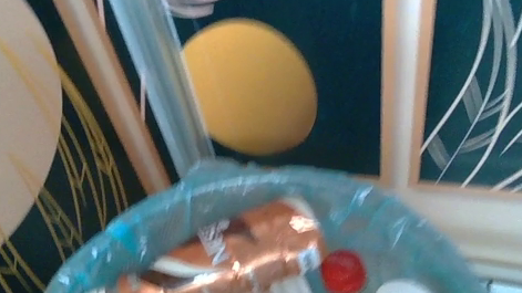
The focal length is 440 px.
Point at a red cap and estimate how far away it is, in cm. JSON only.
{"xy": [344, 272], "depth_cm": 28.8}
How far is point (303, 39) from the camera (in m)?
0.434
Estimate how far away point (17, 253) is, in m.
0.366
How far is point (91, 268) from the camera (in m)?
0.289
